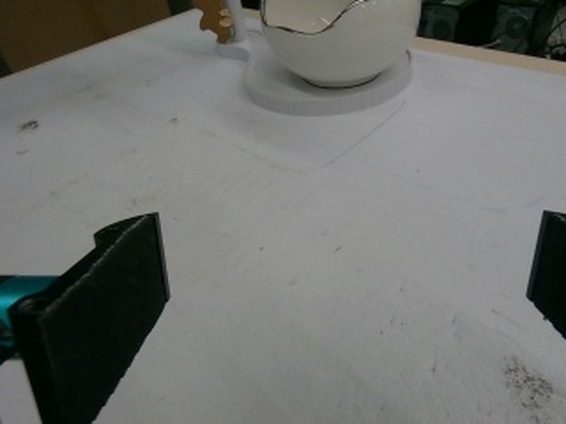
How far does the bowl seen at x=342, y=45 lie from the point of view of this shot?
[a] 168 mm [b] 285 mm
Answer:
b
How much distance separates the camera from the stained mat seen at x=285, y=246?
[a] 224 mm [b] 115 mm [c] 58 mm [d] 440 mm
Answer:
a
Which is the far one, the point at x=372, y=370 or the point at x=250, y=255?
[a] the point at x=250, y=255 [b] the point at x=372, y=370
Answer:
a
